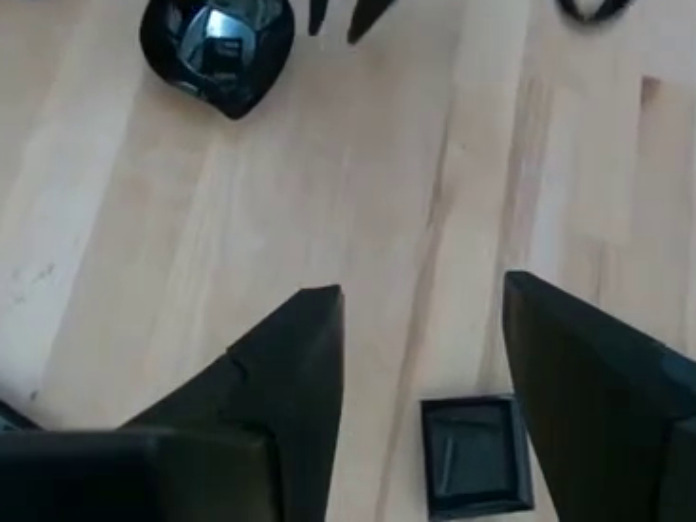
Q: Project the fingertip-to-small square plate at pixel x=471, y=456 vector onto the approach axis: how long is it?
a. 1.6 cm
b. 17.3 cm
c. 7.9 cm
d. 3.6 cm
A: b
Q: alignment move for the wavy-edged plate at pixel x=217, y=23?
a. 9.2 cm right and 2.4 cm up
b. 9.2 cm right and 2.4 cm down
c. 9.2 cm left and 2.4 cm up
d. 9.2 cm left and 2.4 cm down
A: c
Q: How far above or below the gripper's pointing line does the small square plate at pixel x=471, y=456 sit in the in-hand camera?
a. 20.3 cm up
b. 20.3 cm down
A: b
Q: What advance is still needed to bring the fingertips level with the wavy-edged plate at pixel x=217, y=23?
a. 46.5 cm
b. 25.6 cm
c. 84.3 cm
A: b
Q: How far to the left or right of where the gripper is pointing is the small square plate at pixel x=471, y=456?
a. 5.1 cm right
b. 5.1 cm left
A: a
